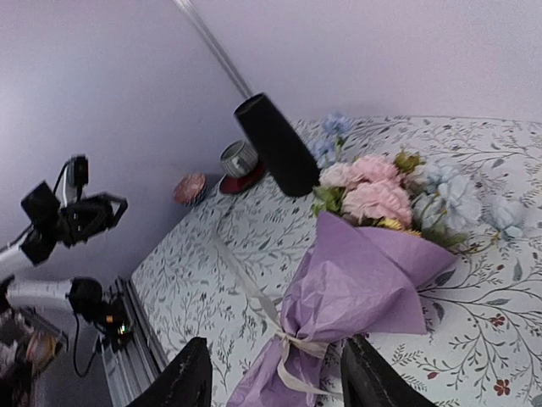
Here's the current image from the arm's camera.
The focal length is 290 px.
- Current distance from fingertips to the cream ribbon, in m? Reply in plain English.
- 0.349 metres in a straight line.
